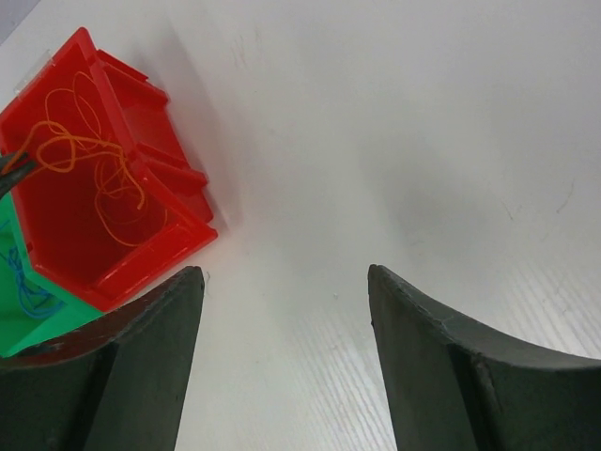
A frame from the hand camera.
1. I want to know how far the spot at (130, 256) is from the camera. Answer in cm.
29.0 centimetres
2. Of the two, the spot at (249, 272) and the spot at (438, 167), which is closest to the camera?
the spot at (438, 167)
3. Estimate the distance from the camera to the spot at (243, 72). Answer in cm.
32.3 centimetres
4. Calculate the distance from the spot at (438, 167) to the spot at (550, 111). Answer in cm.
6.7 centimetres
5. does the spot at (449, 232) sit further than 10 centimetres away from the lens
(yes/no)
yes
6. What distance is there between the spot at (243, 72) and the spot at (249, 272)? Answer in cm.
15.9 centimetres
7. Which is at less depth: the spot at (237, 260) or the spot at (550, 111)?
the spot at (550, 111)
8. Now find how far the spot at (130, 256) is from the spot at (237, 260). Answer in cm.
7.7 centimetres
